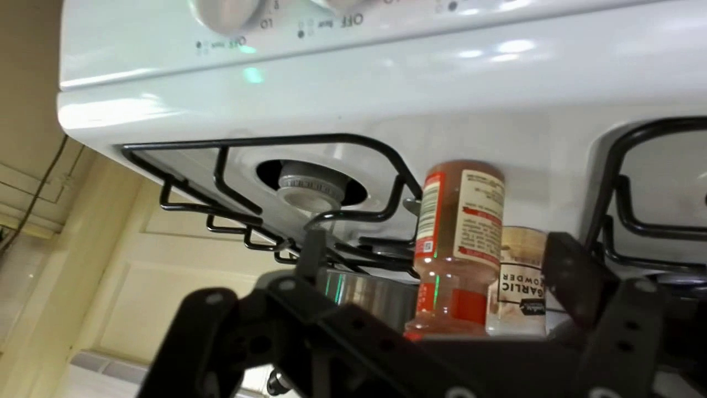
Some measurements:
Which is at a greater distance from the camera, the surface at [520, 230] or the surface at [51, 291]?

the surface at [51, 291]

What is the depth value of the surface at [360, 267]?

44.1 centimeters

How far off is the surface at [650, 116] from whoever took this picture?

15.8 centimeters

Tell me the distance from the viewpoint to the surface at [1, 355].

124.4 centimeters

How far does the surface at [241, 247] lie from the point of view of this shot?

120.0 centimeters

